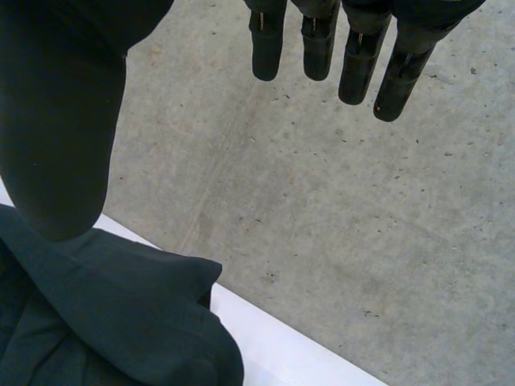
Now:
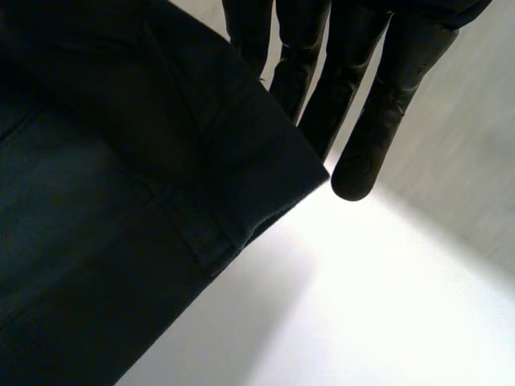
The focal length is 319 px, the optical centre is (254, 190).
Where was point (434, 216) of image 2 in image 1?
[318, 331]
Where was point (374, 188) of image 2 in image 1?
[269, 314]
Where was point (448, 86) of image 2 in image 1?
[305, 233]
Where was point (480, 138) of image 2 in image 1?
[333, 268]
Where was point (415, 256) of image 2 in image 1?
[307, 372]
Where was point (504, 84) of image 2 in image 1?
[337, 231]
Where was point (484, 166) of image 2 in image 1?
[340, 288]
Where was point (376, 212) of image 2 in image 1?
[272, 338]
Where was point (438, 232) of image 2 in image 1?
[323, 344]
